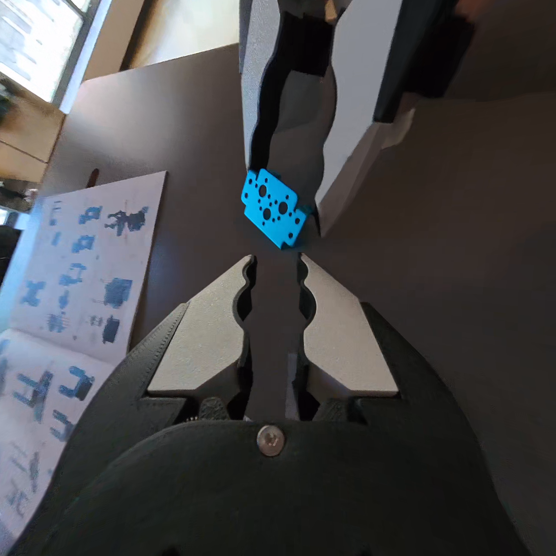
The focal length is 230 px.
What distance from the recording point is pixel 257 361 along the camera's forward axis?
168 millimetres

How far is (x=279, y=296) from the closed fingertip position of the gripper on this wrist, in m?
0.033

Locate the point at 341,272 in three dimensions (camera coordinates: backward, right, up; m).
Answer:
(-0.155, 0.042, 0.003)

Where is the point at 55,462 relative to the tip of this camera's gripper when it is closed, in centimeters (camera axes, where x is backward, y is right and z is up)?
(-8.0, -22.1, -19.8)

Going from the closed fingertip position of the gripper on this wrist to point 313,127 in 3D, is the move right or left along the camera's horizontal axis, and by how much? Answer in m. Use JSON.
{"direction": "right", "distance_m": 0.029}

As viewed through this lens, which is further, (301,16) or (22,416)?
(22,416)

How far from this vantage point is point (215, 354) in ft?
0.241

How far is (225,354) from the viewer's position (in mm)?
74

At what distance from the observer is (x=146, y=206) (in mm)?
259

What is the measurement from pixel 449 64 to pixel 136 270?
10.90 inches

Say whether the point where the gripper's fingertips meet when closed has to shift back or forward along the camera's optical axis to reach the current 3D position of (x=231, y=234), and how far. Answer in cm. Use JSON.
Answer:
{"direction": "forward", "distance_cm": 4.8}

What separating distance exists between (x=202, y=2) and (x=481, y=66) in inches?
133.13

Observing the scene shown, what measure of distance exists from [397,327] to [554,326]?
6.5 centimetres

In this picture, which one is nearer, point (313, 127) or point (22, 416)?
point (313, 127)

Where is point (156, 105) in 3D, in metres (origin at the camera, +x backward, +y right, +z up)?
(-0.291, -0.152, 0.215)

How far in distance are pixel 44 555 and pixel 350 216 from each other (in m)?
0.174

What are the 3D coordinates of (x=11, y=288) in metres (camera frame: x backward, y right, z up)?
(-0.369, -0.422, -0.017)

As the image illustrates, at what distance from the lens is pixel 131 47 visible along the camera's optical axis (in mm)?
2692

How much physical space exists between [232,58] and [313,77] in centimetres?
15.9

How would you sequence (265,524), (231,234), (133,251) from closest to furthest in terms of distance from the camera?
(265,524) < (231,234) < (133,251)

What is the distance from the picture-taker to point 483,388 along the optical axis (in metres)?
0.114

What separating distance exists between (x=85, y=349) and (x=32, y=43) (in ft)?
12.261

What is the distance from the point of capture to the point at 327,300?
0.096m

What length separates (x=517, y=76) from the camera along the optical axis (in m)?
0.134

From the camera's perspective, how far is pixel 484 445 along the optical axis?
0.110 metres

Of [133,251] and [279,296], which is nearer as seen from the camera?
[279,296]

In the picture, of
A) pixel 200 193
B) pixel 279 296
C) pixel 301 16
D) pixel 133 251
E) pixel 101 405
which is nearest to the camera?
pixel 101 405
